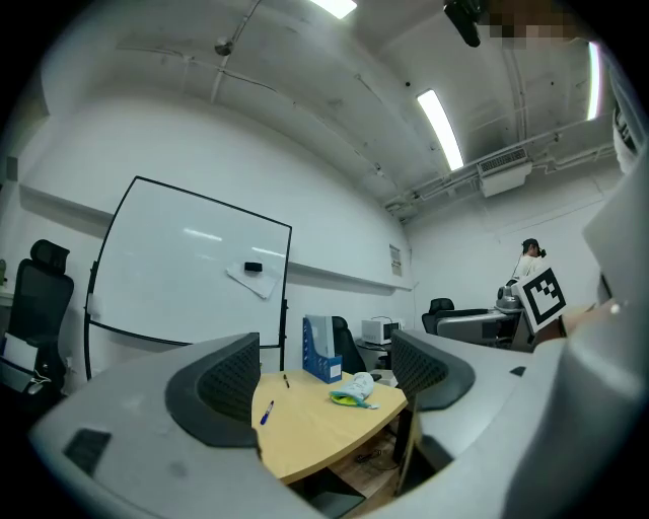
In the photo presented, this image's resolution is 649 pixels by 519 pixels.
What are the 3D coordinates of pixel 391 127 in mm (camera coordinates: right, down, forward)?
(865, -1762, 1563)

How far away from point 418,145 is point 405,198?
37.81 inches

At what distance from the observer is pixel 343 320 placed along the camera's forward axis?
1.555 m

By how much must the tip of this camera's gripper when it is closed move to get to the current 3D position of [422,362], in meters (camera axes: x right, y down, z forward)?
(0.034, -0.008, -0.056)

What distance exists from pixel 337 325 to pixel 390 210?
2.498 metres

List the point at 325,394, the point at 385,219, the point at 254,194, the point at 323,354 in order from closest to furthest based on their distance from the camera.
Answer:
the point at 325,394 < the point at 323,354 < the point at 254,194 < the point at 385,219

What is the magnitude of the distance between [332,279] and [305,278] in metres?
0.354

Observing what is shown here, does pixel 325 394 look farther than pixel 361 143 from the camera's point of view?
No

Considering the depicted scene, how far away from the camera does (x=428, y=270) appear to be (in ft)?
9.005

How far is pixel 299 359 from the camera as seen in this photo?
4.113ft

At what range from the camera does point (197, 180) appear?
2.888 feet

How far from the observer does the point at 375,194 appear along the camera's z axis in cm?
258.1

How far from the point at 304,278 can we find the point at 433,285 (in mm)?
2538

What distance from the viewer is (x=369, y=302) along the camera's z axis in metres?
2.084

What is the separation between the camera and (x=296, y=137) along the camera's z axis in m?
1.619

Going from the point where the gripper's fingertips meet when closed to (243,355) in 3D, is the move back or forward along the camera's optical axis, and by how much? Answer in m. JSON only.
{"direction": "back", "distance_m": 0.048}

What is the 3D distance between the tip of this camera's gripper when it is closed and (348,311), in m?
1.787

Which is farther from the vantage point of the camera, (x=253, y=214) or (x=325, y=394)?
(x=253, y=214)

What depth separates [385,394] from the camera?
46.2 cm

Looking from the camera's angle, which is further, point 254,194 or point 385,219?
point 385,219

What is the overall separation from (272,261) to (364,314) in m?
1.487

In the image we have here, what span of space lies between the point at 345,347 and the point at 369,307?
2.722 feet

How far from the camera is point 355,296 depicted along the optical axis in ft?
6.317

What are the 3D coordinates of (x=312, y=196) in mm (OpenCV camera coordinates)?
(-153, -714, 1635)

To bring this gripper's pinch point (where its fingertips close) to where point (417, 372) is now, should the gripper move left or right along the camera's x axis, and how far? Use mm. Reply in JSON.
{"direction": "right", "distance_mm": 35}

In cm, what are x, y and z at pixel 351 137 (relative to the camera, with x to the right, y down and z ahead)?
(33.6, -166.4, 174.0)

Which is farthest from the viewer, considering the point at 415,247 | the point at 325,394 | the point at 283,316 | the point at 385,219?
the point at 415,247
